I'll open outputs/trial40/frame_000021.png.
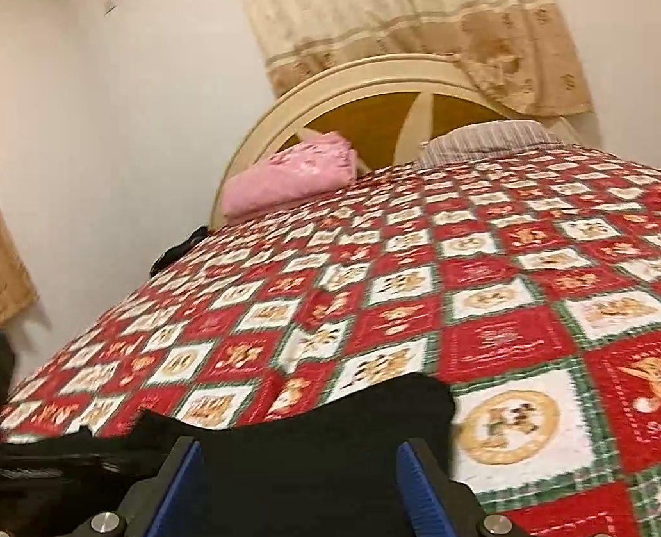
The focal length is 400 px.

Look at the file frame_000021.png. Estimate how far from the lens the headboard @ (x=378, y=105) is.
The headboard @ (x=378, y=105) is at a depth of 1.72 m.
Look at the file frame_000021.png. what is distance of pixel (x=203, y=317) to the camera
As far as I can tell, pixel (x=203, y=317) is 0.59 m from the camera.
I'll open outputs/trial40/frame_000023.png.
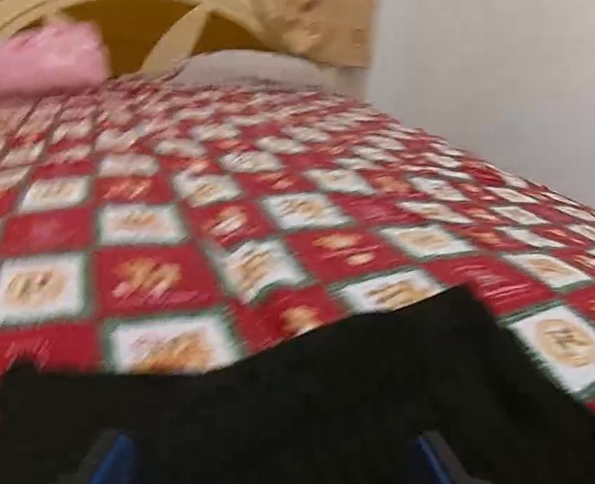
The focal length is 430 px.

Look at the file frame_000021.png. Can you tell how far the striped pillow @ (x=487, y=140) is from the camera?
The depth of the striped pillow @ (x=487, y=140) is 1.41 m.
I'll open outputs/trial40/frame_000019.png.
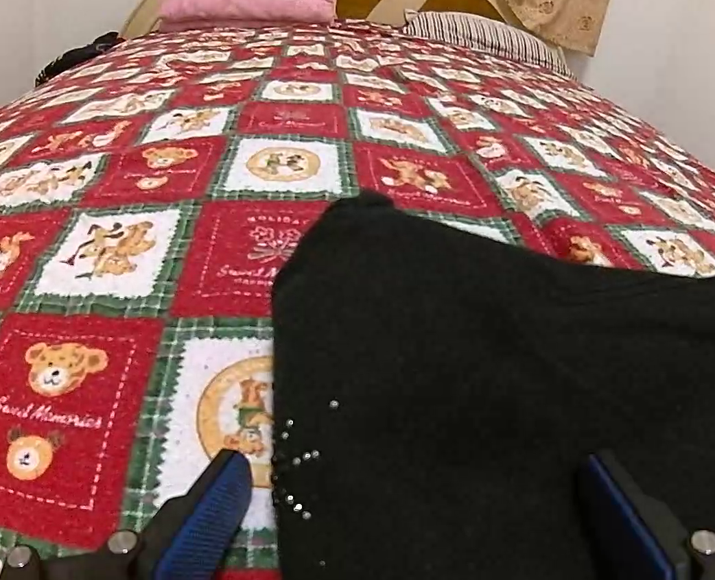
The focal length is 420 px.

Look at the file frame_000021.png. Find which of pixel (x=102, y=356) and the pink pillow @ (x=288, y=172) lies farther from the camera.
Of the two, pixel (x=102, y=356) and the pink pillow @ (x=288, y=172), the farther is the pink pillow @ (x=288, y=172).
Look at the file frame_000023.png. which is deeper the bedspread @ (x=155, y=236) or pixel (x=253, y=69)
Depth comparison of the bedspread @ (x=155, y=236) and pixel (x=253, y=69): the farther is pixel (x=253, y=69).
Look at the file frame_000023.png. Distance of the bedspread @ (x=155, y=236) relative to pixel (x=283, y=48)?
The straight-line distance between pixel (x=283, y=48) and the bedspread @ (x=155, y=236) is 1.61 m.
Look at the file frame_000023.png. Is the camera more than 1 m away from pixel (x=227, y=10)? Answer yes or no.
Yes.
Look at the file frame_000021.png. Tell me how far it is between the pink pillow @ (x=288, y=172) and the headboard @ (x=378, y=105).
The pink pillow @ (x=288, y=172) and the headboard @ (x=378, y=105) are 0.57 m apart.
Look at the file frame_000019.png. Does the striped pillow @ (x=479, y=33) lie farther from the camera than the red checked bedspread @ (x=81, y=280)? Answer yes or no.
Yes.
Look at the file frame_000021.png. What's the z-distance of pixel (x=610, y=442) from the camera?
The camera sees pixel (x=610, y=442) at a depth of 0.13 m.
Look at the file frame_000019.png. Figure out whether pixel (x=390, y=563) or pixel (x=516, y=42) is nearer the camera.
Of pixel (x=516, y=42) and pixel (x=390, y=563), the one in front from the camera's view is pixel (x=390, y=563).
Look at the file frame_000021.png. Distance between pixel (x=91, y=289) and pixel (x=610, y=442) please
Pixel (x=91, y=289) and pixel (x=610, y=442) sit about 2.15 m from each other.
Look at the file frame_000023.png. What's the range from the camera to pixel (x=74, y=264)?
Along the camera's viewing axis, pixel (x=74, y=264) is 0.33 m out.
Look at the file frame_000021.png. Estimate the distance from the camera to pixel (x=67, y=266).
Pixel (x=67, y=266) sits 1.67 m from the camera.
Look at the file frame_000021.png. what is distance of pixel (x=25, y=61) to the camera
The camera sees pixel (x=25, y=61) at a depth of 1.54 m.
